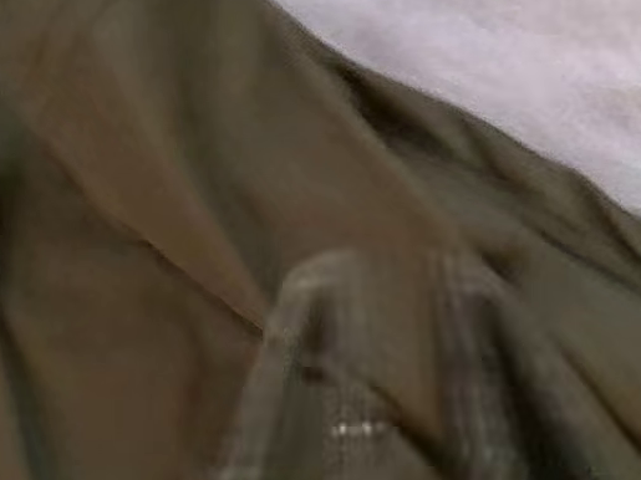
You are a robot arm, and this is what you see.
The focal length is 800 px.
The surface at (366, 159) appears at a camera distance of twenty centimetres.
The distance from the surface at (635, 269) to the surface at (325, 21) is twelve centimetres.
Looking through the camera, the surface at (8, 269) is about twenty centimetres away.
